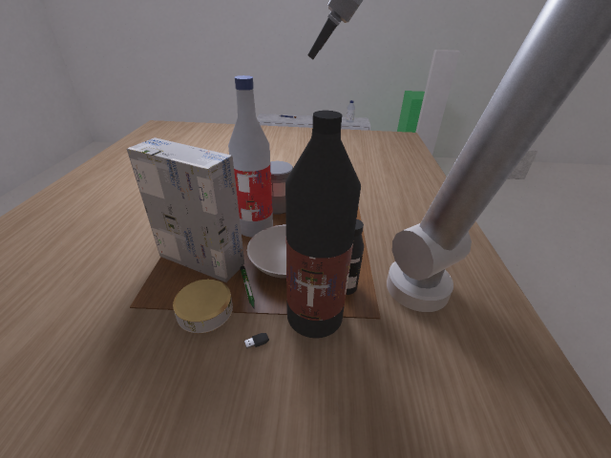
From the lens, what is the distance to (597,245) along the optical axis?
2111mm

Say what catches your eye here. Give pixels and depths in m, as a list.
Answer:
- can [202,305]: 0.472 m
- bottle [251,163]: 0.575 m
- plug [257,341]: 0.460 m

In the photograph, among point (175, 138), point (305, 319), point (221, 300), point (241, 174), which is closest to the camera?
point (305, 319)

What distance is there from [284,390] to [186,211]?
29.9 cm

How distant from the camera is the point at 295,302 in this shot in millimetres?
446

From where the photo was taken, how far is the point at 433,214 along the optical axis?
444 millimetres

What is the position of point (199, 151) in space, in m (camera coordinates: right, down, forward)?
(-0.162, -0.118, 0.486)

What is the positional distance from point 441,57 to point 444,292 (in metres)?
1.496

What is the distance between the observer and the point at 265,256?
0.611m

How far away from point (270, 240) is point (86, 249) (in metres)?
0.362

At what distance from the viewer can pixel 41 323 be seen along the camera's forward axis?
48.3 centimetres

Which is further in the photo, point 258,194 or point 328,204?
point 258,194

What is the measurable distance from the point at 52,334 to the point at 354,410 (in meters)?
0.444

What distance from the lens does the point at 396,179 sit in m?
0.913

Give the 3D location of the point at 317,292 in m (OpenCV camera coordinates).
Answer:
(0.016, 0.083, 0.416)

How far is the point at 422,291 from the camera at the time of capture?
510 mm

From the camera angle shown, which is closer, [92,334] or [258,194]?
[92,334]

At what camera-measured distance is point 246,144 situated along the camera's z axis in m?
0.559
